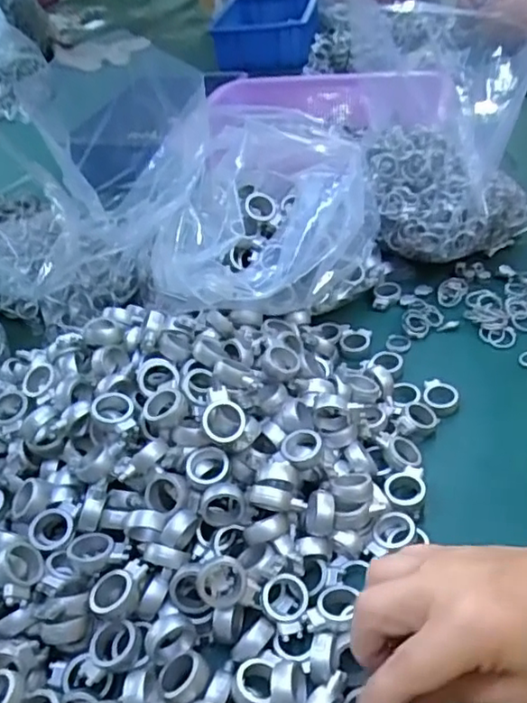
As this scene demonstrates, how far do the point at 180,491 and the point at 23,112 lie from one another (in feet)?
3.243

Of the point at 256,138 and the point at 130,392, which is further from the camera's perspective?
the point at 256,138

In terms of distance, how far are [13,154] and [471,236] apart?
949mm

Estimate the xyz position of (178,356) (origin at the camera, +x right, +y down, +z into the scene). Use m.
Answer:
(-0.057, 0.004, 0.413)

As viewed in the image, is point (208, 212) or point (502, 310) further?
point (208, 212)

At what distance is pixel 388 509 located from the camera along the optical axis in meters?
0.356

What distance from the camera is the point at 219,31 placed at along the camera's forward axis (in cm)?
107.8

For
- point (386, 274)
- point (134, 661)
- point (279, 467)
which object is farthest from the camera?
point (386, 274)

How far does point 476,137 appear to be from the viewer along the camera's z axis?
0.518 meters

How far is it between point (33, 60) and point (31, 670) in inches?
44.54

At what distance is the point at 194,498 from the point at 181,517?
15mm

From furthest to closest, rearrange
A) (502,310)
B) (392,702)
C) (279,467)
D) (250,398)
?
(502,310)
(250,398)
(279,467)
(392,702)

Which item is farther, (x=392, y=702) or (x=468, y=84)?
(x=468, y=84)

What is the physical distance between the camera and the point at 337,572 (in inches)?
13.27

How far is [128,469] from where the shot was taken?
0.357 metres

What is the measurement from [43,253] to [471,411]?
0.430 m

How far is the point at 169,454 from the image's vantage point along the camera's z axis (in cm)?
36.2

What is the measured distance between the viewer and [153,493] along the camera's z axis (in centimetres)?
36.0

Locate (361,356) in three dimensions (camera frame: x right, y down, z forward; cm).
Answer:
(8.1, 0.5, 49.0)

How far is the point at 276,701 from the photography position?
0.278 metres

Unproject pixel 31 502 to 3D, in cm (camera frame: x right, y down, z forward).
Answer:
(-14.0, 9.2, 37.2)

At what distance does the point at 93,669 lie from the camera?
0.307m

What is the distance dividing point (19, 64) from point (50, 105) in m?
0.075
